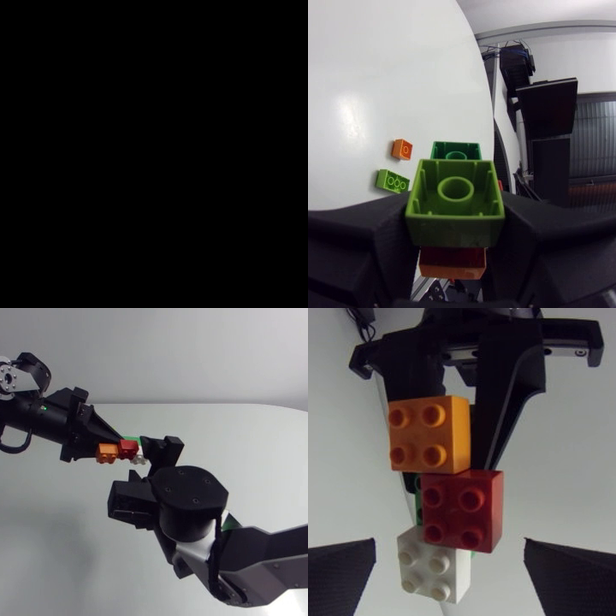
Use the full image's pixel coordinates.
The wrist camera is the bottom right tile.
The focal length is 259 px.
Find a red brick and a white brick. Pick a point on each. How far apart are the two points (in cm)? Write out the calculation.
Red brick: at (462, 509), depth ≈ 10.4 cm
White brick: at (435, 564), depth ≈ 11.3 cm
Gap in the image plane ≈ 2.9 cm
Depth gap = 11.3 − 10.4 = 0.9 cm
Straight-line distance = √(gap in the image plane² + depth gap²) = √(2.9² + 0.9²) = 3.0 cm
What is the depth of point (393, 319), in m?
0.81
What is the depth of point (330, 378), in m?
0.47
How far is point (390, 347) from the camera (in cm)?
13.5
